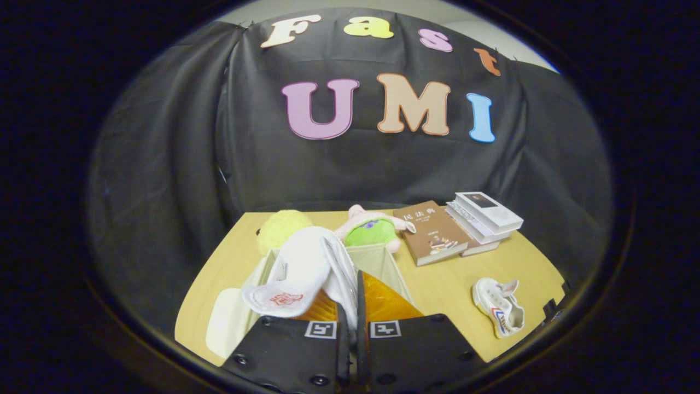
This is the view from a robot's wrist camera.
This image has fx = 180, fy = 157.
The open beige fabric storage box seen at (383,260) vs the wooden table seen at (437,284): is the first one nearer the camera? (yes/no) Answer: Yes
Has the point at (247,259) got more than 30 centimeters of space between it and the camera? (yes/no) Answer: Yes
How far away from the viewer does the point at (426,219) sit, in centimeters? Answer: 56.4 centimeters
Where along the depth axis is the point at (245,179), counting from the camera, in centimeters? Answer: 79.1 centimeters
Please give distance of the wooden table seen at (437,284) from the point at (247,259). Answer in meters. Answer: 0.536 meters
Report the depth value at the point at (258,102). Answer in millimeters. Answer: 596 millimeters
